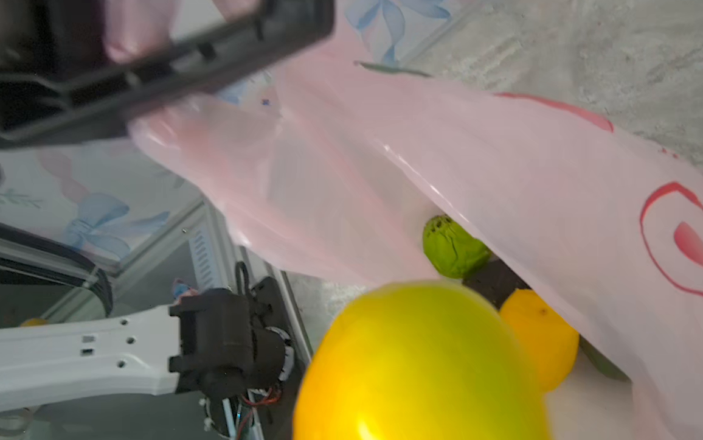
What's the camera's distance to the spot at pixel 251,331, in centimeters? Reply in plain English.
The spot at pixel 251,331 has a depth from the camera of 45.8 cm.

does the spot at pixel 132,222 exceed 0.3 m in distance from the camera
Yes

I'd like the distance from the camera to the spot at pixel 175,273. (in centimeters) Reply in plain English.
Seen from the camera, the spot at pixel 175,273 lies at a depth of 67.6 cm.

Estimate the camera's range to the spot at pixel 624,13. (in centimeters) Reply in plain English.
In camera coordinates, the spot at pixel 624,13 has a depth of 44.4 cm.

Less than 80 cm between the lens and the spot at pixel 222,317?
Yes

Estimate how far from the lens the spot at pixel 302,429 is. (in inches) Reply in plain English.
The distance from the camera to the spot at pixel 302,429 is 2.8 in.

